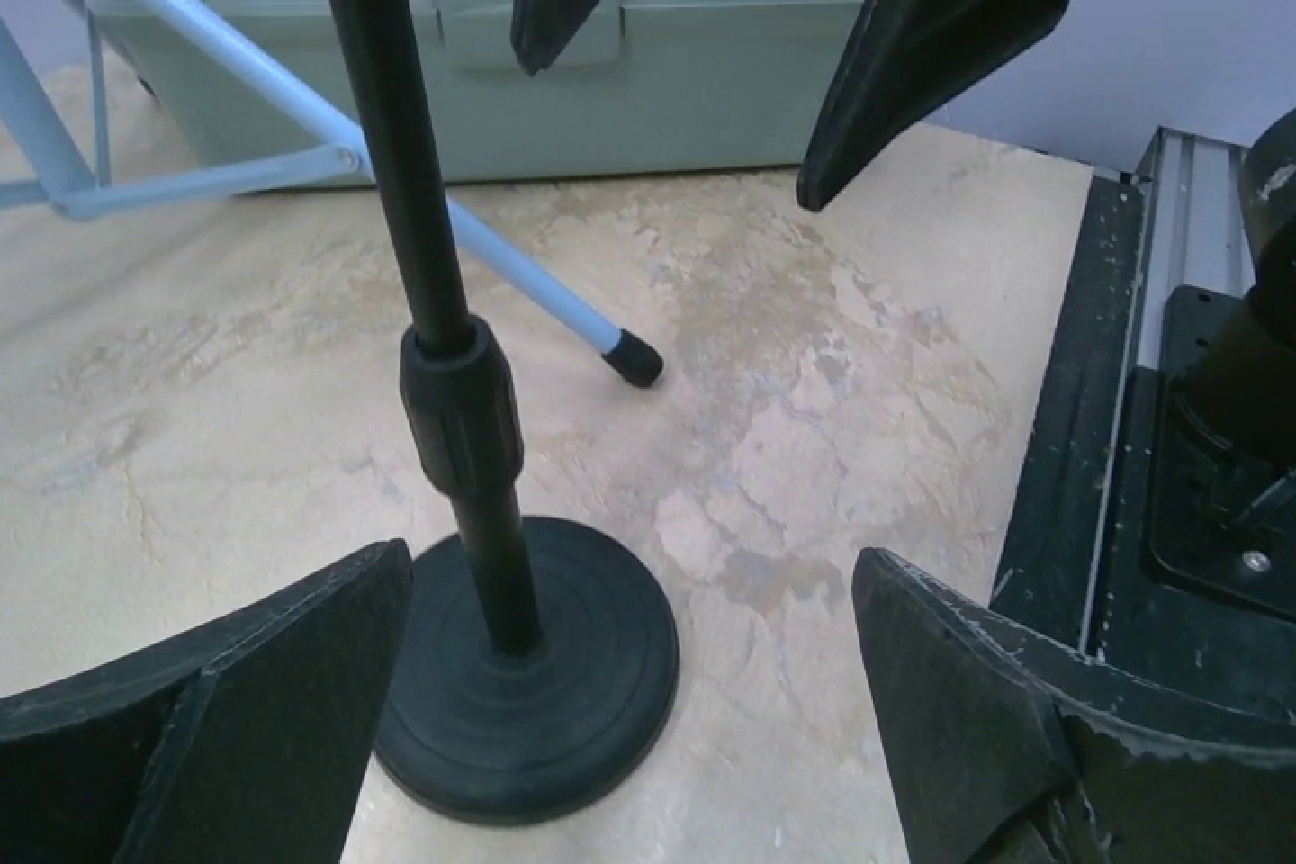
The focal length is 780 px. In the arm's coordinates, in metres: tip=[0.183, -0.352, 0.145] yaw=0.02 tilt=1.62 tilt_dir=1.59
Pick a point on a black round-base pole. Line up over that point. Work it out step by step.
Black round-base pole: at (539, 657)
Going straight down, the gripper lands at: (645, 809)
Error right in the image ≈ -0.035 m
Error up in the image ≈ 0.041 m
Image right, in the arm's axes = (cos(yaw), sin(yaw)) = (cos(0.02), sin(0.02)) = (1.000, 0.020)
Image up, in the arm's axes = (-sin(yaw), cos(yaw)) = (-0.020, 1.000)
Move = error right × image right + error up × image up = -0.035 × (1.000, 0.020) + 0.041 × (-0.020, 1.000) = (-0.036, 0.040) m
New position = tip + move = (0.183, -0.352) + (-0.036, 0.040) = (0.147, -0.312) m
Distance to move = √((-0.036)² + 0.040²) = 0.054 m
Lined up before moving (within 0.02 m)? 0.054 ≥ 0.02, so no
